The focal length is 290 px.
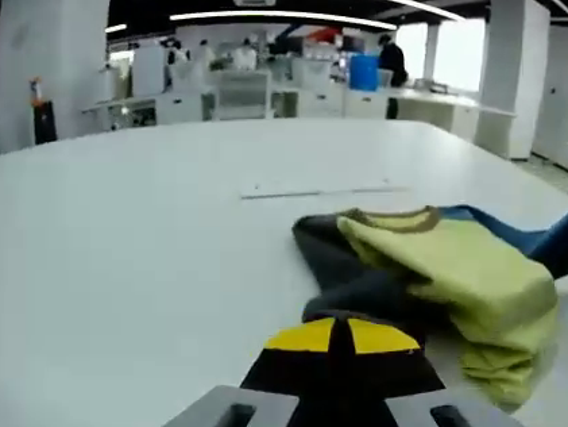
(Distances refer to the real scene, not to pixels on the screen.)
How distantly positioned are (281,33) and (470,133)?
4906mm

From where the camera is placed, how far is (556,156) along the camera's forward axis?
9.764ft

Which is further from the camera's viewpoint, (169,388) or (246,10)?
(246,10)

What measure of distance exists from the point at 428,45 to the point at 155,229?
6675mm

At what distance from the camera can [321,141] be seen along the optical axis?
720 mm

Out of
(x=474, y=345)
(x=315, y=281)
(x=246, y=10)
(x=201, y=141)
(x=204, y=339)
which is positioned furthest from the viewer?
(x=246, y=10)

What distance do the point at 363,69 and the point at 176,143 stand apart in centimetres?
232.5

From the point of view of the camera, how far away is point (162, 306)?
0.817 feet

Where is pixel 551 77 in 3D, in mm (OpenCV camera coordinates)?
(4237, -2241, 2728)

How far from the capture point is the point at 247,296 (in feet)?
0.87

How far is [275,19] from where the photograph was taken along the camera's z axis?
565.4 centimetres

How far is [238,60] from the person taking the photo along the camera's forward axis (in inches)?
212.25

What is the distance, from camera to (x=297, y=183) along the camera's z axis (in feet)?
1.62

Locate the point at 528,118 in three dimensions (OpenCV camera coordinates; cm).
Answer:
(358.7, -143.1, 295.7)

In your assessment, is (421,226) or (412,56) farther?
(412,56)

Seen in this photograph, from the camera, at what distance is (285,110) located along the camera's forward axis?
2.50 meters

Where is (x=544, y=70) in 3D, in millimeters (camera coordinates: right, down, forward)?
(3862, -2206, 2593)

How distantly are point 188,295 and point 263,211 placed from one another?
0.583 ft

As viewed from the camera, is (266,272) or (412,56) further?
(412,56)

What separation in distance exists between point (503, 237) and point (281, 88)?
2277 millimetres

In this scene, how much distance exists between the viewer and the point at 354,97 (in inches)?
90.55

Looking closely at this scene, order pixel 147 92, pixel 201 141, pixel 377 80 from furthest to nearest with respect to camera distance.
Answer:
1. pixel 377 80
2. pixel 147 92
3. pixel 201 141

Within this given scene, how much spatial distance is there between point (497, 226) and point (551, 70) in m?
5.20
